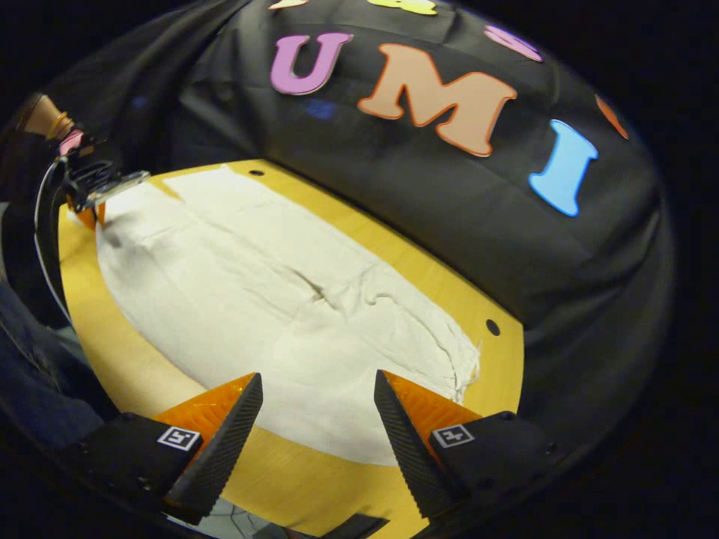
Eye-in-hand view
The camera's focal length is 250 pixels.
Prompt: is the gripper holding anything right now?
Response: No, its fingers are open with nothing between them.

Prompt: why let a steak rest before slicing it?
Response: Resting helps it keep more of its juices when you cut it.

Prompt: From this vantage point, how far off is pixel (348, 163)?
Response: 612 mm

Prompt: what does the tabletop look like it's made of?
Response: It looks like light yellowish wood.

Prompt: I'm wondering how far the trousers near (287, 299) is from pixel (445, 190).
Response: 479 mm

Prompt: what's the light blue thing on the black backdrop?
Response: It's a cutout letter I.

Prompt: Is it the trousers near (287, 299) or pixel (486, 310) that's closer to the camera?
Response: the trousers near (287, 299)

